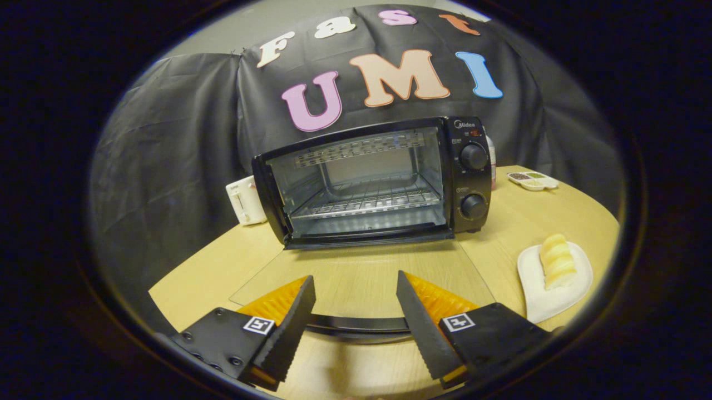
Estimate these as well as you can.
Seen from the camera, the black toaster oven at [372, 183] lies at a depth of 444 mm.
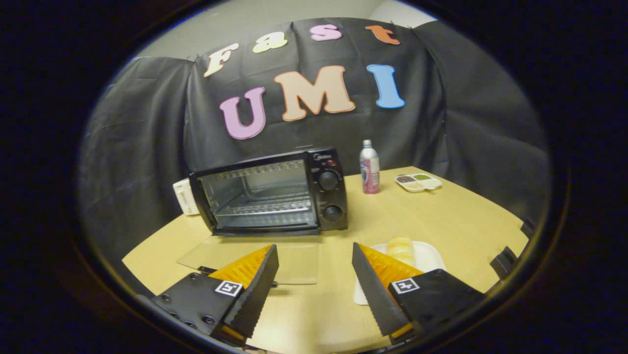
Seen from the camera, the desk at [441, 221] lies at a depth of 282 mm.
